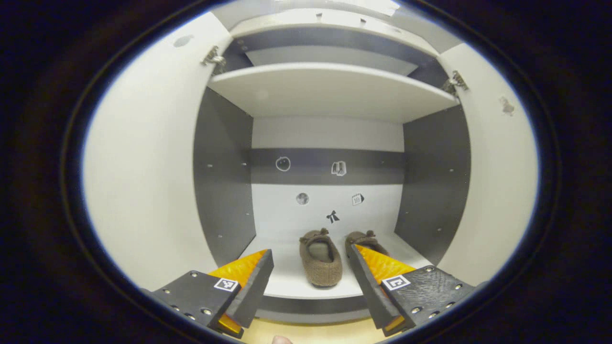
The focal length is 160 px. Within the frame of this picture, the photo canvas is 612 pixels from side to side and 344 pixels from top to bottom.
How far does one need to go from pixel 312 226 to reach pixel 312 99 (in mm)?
416

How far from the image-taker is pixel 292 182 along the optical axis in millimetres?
449

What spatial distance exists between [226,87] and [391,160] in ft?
1.64

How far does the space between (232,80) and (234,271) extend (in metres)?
0.31

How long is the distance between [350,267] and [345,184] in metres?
0.27

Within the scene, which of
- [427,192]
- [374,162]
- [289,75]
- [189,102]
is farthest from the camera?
[374,162]

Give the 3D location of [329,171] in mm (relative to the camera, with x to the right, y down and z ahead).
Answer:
(68, -4, 445)

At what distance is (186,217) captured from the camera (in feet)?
0.53

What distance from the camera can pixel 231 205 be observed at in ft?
1.06

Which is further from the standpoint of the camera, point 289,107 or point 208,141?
point 289,107

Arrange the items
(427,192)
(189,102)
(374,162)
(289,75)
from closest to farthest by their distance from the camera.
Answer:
(189,102)
(289,75)
(427,192)
(374,162)

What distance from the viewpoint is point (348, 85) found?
0.23m

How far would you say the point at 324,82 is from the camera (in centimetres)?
22.8

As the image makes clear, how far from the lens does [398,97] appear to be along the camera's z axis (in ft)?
0.79

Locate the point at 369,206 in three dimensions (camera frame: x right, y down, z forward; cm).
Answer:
(20.5, 12.4, 45.6)

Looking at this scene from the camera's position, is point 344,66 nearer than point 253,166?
Yes

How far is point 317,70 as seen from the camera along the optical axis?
190mm

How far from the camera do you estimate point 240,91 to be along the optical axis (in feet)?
0.81

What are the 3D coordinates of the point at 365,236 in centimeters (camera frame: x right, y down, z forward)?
(14.5, 17.8, 32.5)

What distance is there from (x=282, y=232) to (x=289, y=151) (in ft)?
0.98

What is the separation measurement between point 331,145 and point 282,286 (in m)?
0.44

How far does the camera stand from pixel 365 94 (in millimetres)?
258

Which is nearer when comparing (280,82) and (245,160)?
(280,82)
